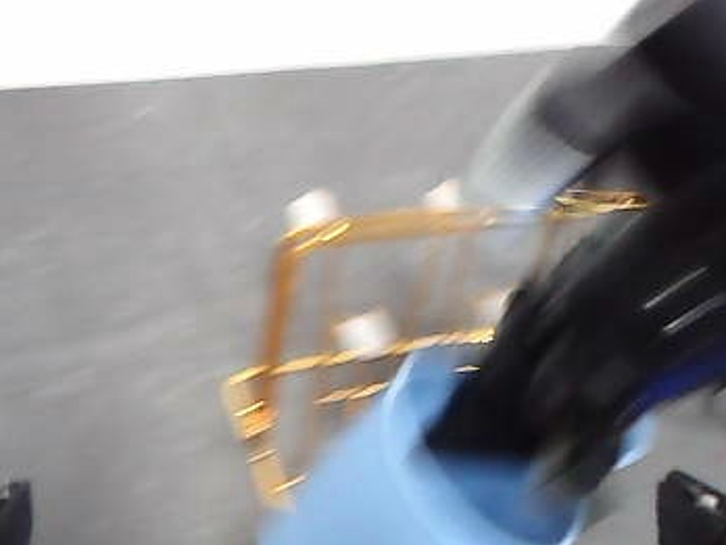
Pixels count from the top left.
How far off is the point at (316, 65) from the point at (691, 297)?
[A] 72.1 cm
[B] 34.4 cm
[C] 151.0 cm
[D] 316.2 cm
[A]
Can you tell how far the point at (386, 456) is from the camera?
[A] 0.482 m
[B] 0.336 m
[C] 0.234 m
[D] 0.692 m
[B]
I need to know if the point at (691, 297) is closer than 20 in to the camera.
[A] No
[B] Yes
[B]
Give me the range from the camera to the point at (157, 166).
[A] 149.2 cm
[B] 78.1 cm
[B]
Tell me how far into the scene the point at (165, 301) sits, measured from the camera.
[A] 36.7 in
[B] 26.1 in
[B]
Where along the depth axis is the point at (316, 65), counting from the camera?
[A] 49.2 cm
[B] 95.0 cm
[B]
